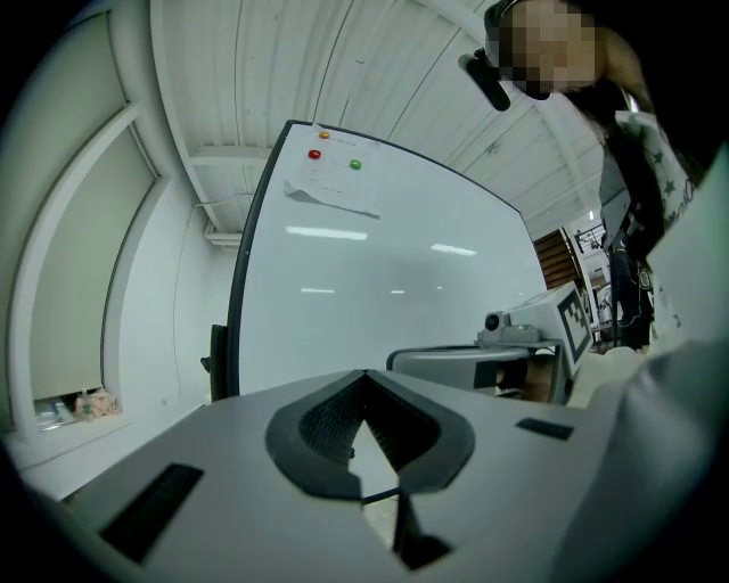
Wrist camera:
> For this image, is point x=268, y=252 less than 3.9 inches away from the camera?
Nope.
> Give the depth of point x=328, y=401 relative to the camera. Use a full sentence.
Point x=328, y=401 sits 3 inches from the camera.
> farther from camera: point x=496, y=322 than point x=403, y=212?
Nope.
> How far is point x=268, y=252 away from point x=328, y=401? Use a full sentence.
As the crow flies, point x=268, y=252 to point x=328, y=401 is 10 inches.
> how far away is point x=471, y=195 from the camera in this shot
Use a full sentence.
From where the picture was taken, point x=471, y=195 is about 22 inches away.
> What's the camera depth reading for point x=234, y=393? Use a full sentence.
From where the picture was taken, point x=234, y=393 is about 7 inches away.
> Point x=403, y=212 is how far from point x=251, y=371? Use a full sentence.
Point x=251, y=371 and point x=403, y=212 are 16 inches apart.
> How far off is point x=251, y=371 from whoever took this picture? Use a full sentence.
The z-distance from the camera to point x=251, y=371 is 8 inches.
